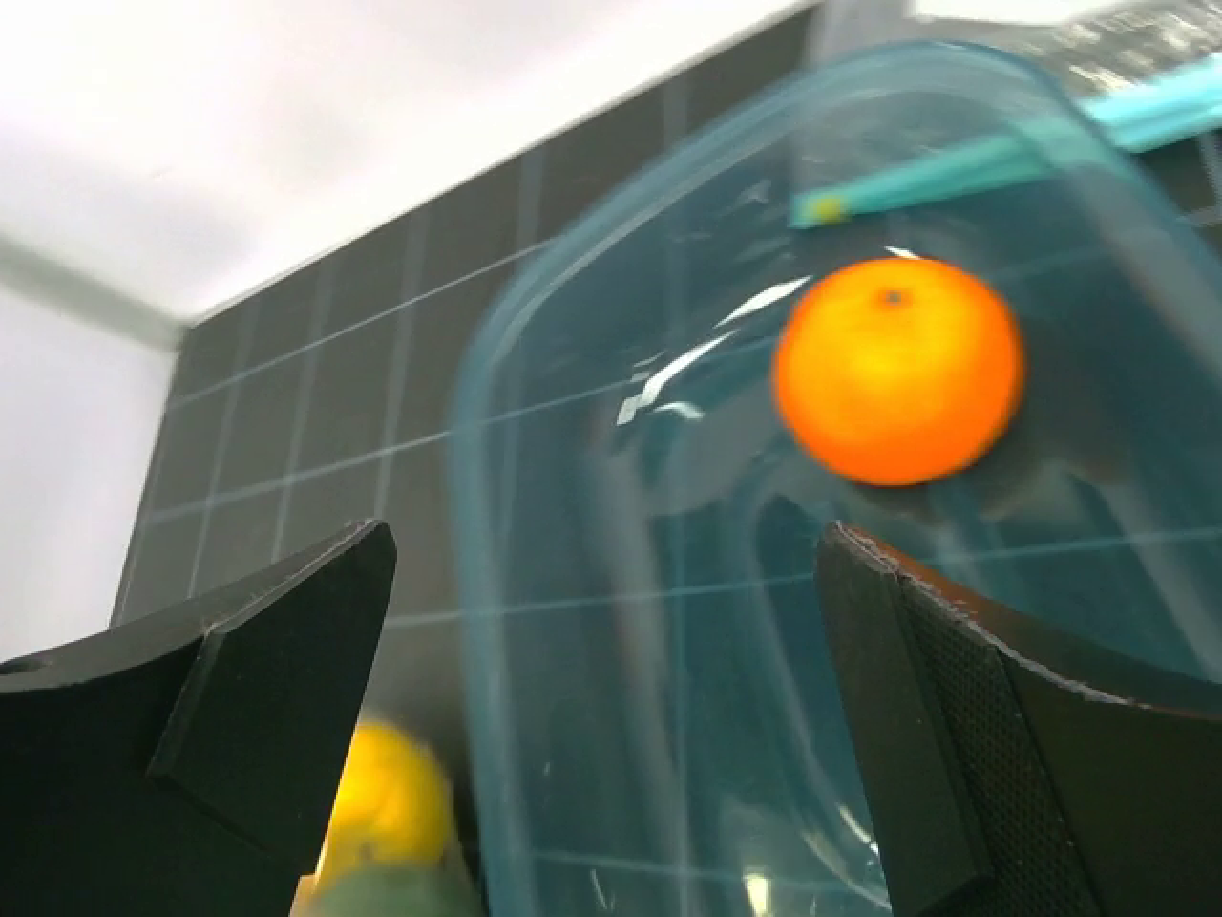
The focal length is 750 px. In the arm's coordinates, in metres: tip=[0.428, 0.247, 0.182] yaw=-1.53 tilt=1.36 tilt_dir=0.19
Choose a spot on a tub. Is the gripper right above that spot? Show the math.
Tub: pixel (482, 574)
Spot straight below the gripper: (866, 666)
Offset right in the image ≈ -0.117 m
Offset up in the image ≈ 0.034 m
Image right, in the arm's axes = (cos(yaw), sin(yaw)) = (cos(-1.53), sin(-1.53)) = (0.041, -0.999)
Image up, in the arm's axes = (-sin(yaw), cos(yaw)) = (0.999, 0.041)
Move = offset right × image right + offset up × image up = -0.117 × (0.041, -0.999) + 0.034 × (0.999, 0.041) = (0.029, 0.118) m
Target = tip + move = (0.428, 0.247) + (0.029, 0.118) = (0.457, 0.365) m
Length of the move = √(0.029² + 0.118²) = 0.122 m
Lined up (within 0.02 m)? 0.122 ≥ 0.02, so no
